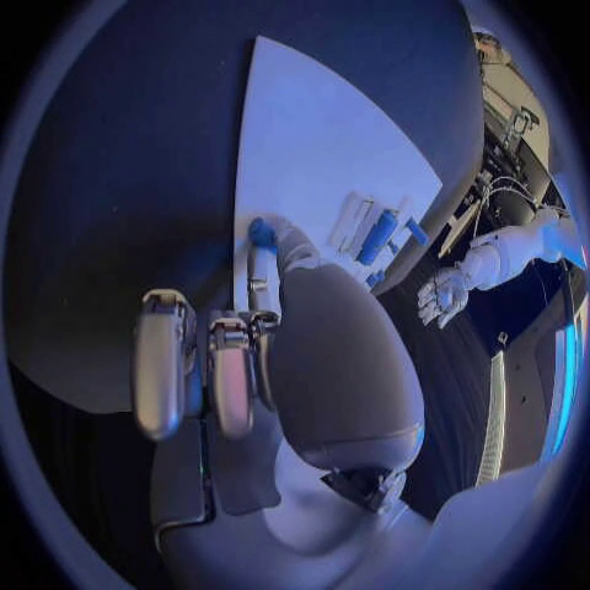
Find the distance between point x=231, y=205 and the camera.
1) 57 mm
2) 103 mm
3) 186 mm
2

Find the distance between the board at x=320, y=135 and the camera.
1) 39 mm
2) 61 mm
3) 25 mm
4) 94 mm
4

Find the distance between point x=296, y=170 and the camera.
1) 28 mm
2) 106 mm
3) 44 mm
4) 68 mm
2

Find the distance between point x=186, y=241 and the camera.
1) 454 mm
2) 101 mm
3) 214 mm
2

